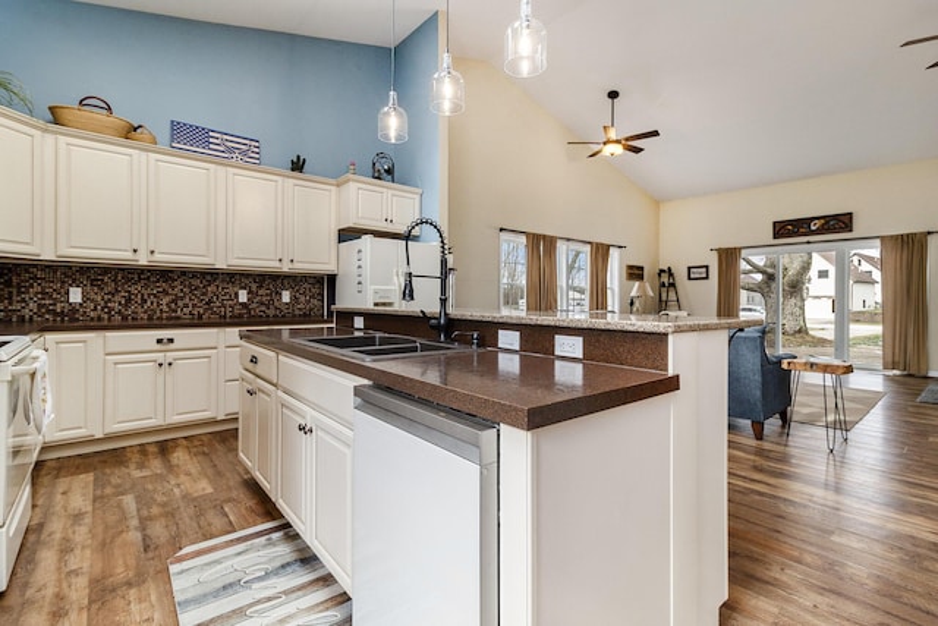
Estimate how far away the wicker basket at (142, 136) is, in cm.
347.2
